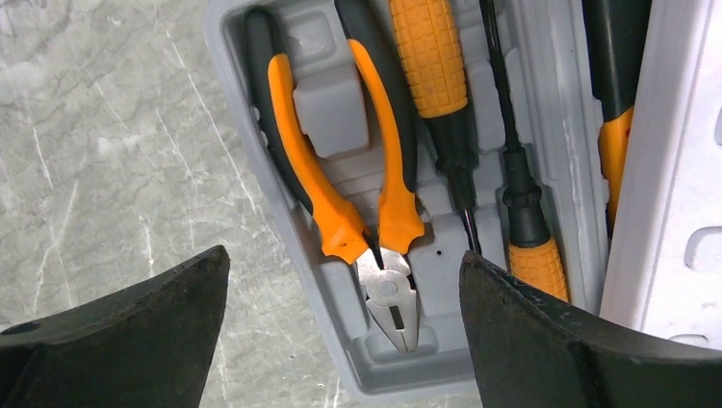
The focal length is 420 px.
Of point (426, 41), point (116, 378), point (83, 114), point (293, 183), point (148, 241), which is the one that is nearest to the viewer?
point (116, 378)

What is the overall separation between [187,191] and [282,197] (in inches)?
2.37

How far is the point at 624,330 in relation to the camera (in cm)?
8.0

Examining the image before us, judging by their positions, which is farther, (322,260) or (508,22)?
(322,260)

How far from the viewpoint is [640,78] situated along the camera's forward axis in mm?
141

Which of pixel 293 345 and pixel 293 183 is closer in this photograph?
pixel 293 183

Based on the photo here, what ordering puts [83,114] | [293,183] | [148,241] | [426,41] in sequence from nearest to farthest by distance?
[426,41] < [293,183] < [83,114] < [148,241]

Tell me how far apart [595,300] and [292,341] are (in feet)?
0.51

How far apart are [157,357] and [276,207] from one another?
9.0 centimetres

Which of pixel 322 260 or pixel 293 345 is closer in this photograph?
pixel 322 260

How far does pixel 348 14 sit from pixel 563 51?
0.08m

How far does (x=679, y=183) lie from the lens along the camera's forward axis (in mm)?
128

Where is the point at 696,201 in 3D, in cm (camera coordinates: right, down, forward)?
(10.6, -0.1, 13.0)

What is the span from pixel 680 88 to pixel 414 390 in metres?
0.17

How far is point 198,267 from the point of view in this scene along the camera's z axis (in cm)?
11.9

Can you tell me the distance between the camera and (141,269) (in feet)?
0.73

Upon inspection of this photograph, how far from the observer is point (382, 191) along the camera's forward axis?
0.18 meters

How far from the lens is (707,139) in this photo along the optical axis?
12.3 cm

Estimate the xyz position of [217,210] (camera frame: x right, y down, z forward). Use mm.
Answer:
(-72, 3, 207)

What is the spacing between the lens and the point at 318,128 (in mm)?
168

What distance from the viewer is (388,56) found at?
15.5 cm

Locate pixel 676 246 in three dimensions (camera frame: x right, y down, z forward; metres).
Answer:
(0.104, 0.014, 0.136)

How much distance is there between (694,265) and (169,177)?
0.22 meters
